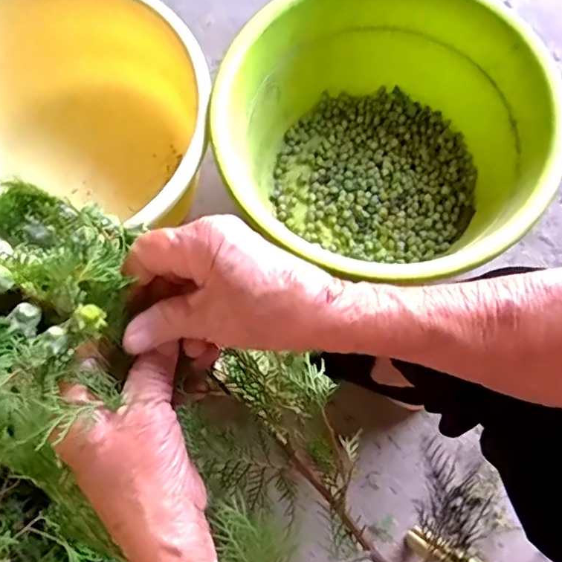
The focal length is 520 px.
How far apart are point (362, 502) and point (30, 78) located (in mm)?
851

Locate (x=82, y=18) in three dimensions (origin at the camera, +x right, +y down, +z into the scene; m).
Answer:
(-0.311, -0.408, 0.865)

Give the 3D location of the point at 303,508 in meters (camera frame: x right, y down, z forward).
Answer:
(0.015, 0.152, 0.335)

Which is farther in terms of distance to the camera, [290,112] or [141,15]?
[290,112]

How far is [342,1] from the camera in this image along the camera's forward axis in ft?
2.586

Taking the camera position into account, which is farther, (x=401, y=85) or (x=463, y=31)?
(x=401, y=85)

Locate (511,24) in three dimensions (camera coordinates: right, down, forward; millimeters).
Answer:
(301, -331, 719)

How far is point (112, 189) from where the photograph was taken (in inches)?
34.25

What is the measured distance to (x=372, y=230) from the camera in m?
0.830

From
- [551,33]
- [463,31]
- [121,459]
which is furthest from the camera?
[551,33]

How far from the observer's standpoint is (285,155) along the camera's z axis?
88.3 centimetres

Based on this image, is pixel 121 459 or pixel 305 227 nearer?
pixel 121 459

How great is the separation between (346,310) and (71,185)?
0.728 meters

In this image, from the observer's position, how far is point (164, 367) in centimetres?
28.6

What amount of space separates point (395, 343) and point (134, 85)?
2.675 ft

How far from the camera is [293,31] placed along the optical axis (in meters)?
0.799

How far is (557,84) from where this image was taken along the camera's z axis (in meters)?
0.693

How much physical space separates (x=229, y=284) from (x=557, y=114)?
0.609 metres

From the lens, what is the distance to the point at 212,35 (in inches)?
38.51

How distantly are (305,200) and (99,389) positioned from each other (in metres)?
0.633

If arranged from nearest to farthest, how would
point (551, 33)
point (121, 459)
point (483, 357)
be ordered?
point (121, 459) → point (483, 357) → point (551, 33)

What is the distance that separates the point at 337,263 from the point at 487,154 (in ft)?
1.168

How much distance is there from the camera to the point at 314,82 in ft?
2.952
